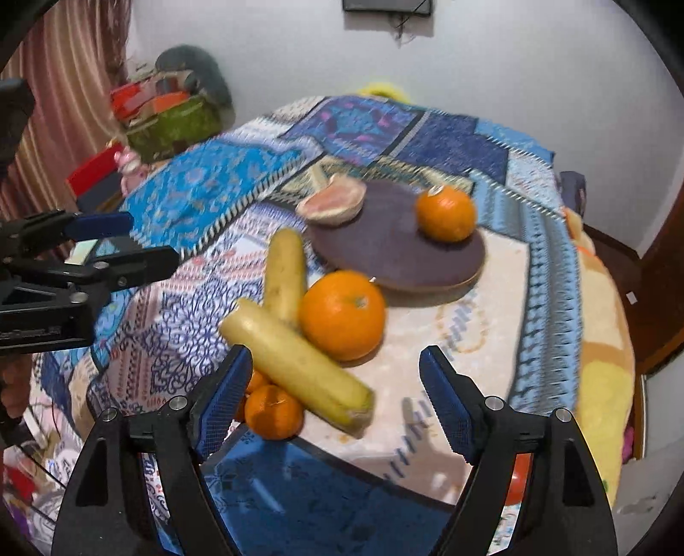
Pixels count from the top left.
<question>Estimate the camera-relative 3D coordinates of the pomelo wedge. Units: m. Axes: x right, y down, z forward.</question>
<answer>(-0.003, -0.085, 0.262)</answer>
